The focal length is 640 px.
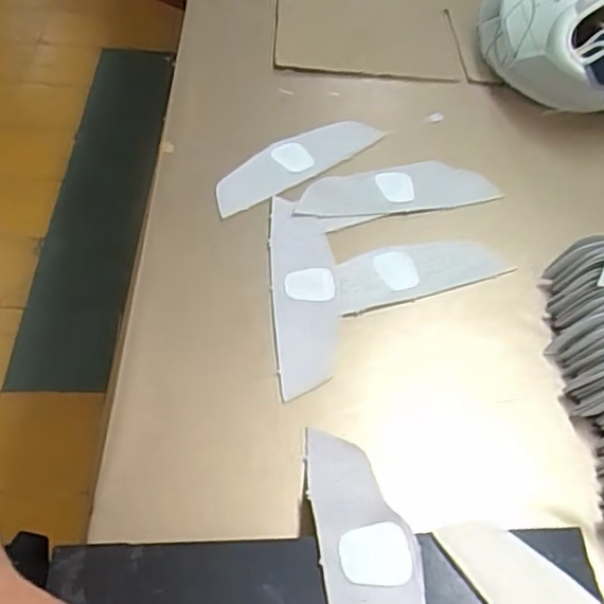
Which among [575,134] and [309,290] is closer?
[309,290]

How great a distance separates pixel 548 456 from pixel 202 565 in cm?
24.1

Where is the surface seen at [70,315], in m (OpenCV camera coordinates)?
(-0.498, 0.029, 1.378)

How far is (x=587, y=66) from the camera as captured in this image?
0.605 metres

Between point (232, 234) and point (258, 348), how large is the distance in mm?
115

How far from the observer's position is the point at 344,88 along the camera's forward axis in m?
0.679

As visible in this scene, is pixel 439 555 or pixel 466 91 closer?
pixel 439 555

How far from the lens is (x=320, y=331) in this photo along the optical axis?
18.92 inches

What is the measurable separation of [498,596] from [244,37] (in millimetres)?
635

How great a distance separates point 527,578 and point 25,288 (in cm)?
126.3

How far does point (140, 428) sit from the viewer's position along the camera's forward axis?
425 mm

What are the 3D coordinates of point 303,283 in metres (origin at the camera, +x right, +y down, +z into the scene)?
(0.001, -0.015, 0.505)

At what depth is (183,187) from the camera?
0.573 metres

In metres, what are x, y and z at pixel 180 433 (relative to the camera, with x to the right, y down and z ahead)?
(-0.081, 0.088, 0.425)

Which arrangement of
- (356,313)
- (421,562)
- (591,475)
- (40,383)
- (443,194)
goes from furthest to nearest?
(40,383), (443,194), (356,313), (591,475), (421,562)

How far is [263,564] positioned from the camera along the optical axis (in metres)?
0.354

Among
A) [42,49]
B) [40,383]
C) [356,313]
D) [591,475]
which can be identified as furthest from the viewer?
[42,49]

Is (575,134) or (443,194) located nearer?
(443,194)

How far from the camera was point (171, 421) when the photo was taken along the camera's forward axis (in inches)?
16.94

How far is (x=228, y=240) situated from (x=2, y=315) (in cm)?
95.3

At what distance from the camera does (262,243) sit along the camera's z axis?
1.728 ft

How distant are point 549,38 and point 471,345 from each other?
33.7 centimetres

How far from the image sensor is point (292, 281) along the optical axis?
0.506 metres
